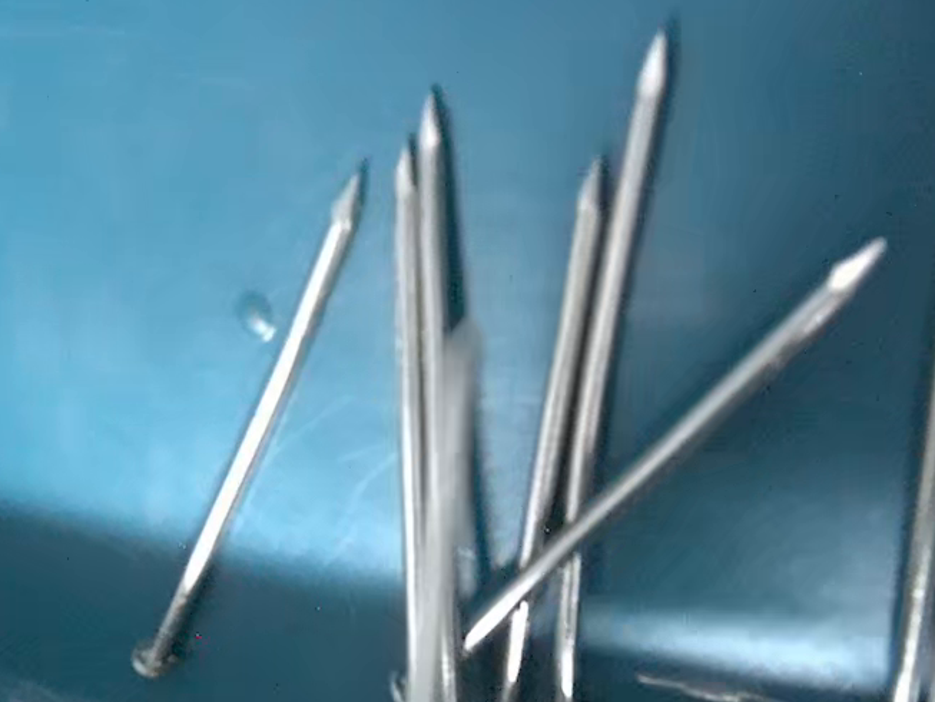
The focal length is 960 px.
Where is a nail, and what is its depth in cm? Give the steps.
Pixel: (158, 652)
Edge pixels: (145, 677), (363, 187)
Size in pixels = sqrt((363 - 145)^2 + (677 - 187)^2) = 536 px
True size: about 7.5 cm
Depth = focal length * true size / size in pixels = 960 * 7.5 / 536 = 13.4 cm
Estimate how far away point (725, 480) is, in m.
0.104
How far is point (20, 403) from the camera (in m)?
0.142
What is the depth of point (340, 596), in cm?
13.0
